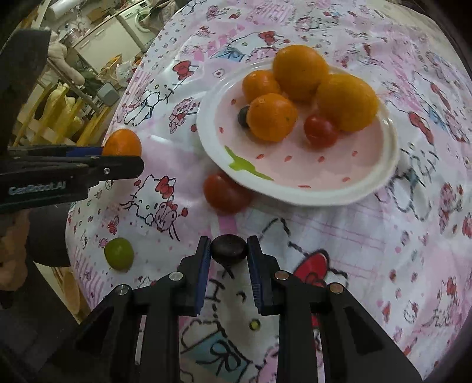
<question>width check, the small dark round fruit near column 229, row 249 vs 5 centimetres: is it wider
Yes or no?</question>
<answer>No.</answer>
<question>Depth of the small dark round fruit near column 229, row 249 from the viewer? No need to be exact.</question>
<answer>Somewhere near 11 centimetres.</answer>
